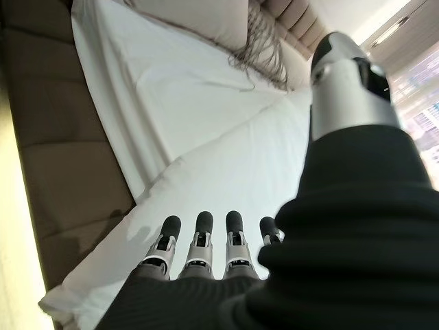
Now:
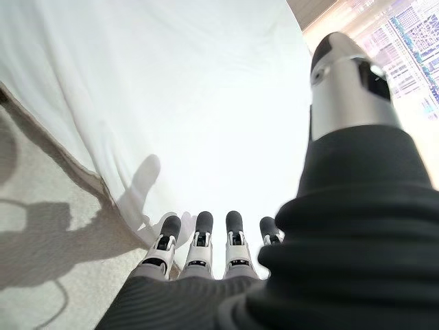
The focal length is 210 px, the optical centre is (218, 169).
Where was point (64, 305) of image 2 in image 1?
out of view
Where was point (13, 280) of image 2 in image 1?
out of view
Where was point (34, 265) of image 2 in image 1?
out of view
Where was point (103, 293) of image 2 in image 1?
out of view
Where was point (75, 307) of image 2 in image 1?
out of view
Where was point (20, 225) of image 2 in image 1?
out of view
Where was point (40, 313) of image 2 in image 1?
out of view
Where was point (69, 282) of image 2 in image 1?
out of view
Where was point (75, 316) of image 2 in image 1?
out of view
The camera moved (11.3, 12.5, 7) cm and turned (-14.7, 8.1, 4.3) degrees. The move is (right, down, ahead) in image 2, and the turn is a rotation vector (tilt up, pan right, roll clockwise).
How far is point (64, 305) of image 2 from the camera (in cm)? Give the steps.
Same point in image 1: out of view, so can't triangulate
Estimated depth ≈ 24.2 cm
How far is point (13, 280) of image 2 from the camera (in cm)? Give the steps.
Same point in image 1: out of view, so can't triangulate
Estimated depth ≈ 23.7 cm
